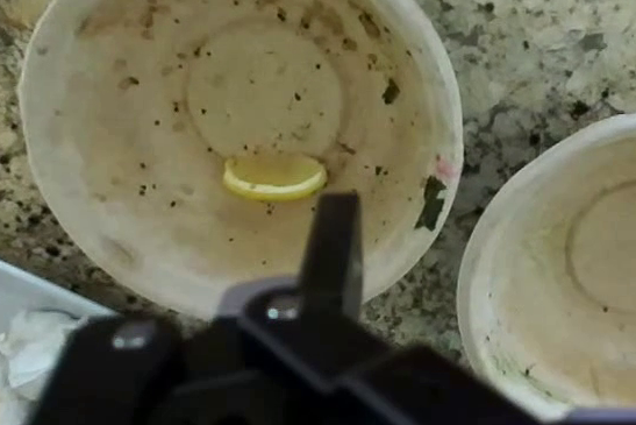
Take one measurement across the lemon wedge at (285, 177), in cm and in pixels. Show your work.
Real span ~ 5.5 cm
Edges: (223, 177), (326, 177)
Span in pixels = 326 - 223 = 103 px
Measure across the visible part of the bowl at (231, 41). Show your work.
Real span ~ 20.6 cm
Edges: (24, 138), (456, 87)
Span in pixels = sqrt((456 - 24)**2 + (138 - 87)**2) = 435 px
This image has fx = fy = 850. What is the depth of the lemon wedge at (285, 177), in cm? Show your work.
Depth = focal length * real span / span in pixels = 850 * 5.5 / 103 = 45.4 cm
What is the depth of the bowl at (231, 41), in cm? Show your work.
Depth = focal length * real span / span in pixels = 850 * 20.6 / 435 = 40.3 cm
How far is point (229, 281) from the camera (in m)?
0.452
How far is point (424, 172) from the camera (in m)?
0.422
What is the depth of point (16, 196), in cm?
48.7
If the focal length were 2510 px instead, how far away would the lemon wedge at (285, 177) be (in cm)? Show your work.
Depth = focal length * real span / span in pixels = 2510 * 5.5 / 103 = 134.0 cm
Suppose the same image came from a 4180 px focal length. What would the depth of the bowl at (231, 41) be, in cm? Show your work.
Depth = focal length * real span / span in pixels = 4180 * 20.6 / 435 = 197.9 cm
